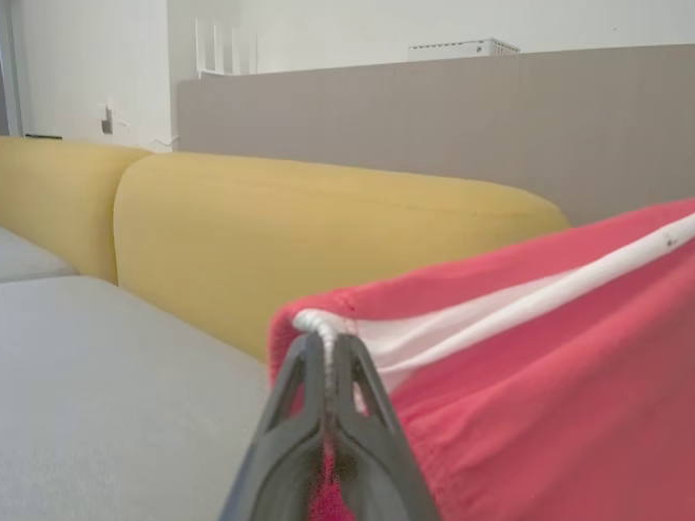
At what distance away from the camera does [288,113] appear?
1325mm

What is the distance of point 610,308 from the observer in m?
0.163

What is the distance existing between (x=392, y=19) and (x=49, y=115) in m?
1.875

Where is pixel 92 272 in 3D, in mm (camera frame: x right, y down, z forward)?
(-756, 35, 1491)

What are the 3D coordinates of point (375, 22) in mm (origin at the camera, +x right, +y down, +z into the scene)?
(74, -633, 1438)

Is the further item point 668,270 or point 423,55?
point 423,55

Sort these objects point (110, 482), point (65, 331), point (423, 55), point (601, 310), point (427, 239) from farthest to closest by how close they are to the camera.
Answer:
point (423, 55), point (65, 331), point (427, 239), point (110, 482), point (601, 310)

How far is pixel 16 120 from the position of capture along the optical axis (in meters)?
2.842

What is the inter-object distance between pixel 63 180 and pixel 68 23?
98.0cm

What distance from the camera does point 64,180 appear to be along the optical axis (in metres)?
1.583

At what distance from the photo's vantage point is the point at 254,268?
0.965m

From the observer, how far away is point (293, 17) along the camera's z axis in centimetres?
163.9

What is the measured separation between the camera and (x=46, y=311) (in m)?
1.019

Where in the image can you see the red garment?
(556, 435)

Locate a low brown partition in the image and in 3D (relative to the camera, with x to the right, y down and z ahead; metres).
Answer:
[494,117], at (0.259, -0.252, 0.952)

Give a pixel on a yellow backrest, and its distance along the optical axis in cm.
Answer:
[305,234], 86.9 cm

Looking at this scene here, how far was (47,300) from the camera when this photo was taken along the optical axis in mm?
1091

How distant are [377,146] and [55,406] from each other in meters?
0.795

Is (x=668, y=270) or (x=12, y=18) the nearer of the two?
(x=668, y=270)

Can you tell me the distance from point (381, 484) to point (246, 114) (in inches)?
57.73
